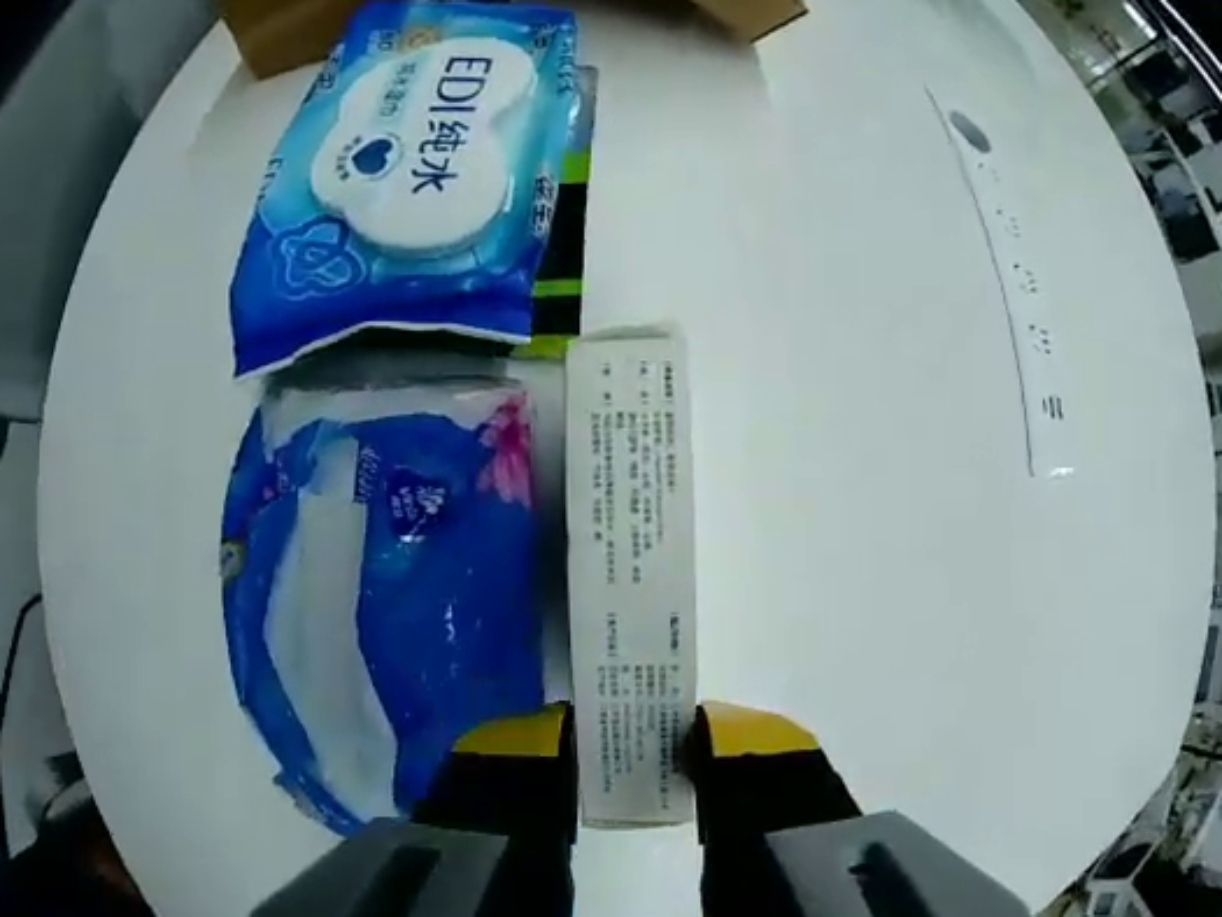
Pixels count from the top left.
<question>Can you tell whether the long white carton at pixel <634, 571> is broader than 0.01 m? True or false?</question>
<answer>true</answer>
<question>what depth is the long white carton at pixel <634, 571> at
(Unit: m)</question>
<answer>Depth: 0.10 m.</answer>
